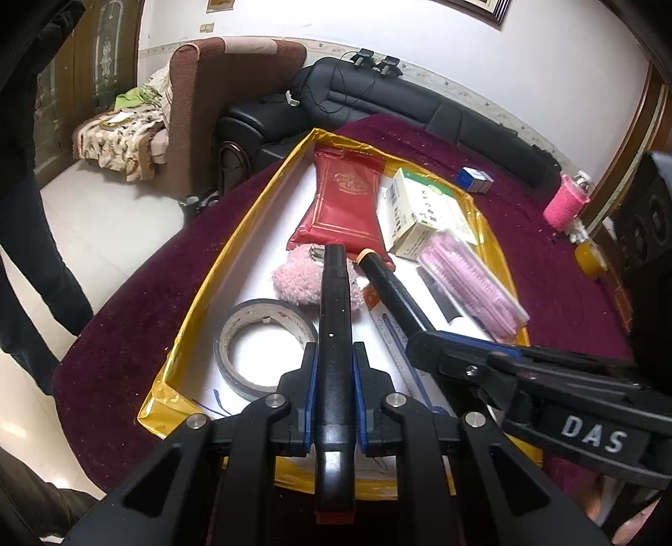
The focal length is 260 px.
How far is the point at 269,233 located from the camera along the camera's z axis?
7.91 inches

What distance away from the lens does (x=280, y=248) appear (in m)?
0.197

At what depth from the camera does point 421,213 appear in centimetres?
21.3

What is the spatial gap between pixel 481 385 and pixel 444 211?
18.9 cm

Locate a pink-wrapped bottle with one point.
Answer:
(565, 202)

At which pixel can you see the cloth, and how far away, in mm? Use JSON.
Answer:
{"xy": [546, 269], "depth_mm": 341}

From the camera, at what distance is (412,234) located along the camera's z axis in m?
0.210

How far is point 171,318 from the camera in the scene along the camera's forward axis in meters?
0.140

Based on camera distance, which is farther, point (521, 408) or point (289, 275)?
point (289, 275)

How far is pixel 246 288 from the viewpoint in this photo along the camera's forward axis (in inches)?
6.52

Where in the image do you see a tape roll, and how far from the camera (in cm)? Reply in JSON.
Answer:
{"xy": [261, 345], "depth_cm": 14.7}

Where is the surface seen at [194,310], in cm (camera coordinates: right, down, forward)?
(-6.6, 1.3, 10.8)

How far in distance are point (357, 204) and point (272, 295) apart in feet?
0.356

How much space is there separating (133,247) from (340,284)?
1379 millimetres

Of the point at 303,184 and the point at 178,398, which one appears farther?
the point at 303,184

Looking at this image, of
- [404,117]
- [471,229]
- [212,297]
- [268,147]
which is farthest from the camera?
[404,117]

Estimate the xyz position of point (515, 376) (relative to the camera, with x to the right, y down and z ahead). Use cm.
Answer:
(5.5, 2.9, 6.1)

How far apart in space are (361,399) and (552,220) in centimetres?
73.5

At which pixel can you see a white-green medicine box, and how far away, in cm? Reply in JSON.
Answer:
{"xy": [424, 214], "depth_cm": 21.3}

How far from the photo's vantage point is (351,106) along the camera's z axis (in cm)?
126.8

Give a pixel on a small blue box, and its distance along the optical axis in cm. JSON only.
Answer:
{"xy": [475, 179], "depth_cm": 39.4}

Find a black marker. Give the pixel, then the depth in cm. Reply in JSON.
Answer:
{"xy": [334, 319], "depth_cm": 11.8}

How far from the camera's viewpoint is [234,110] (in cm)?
100.3
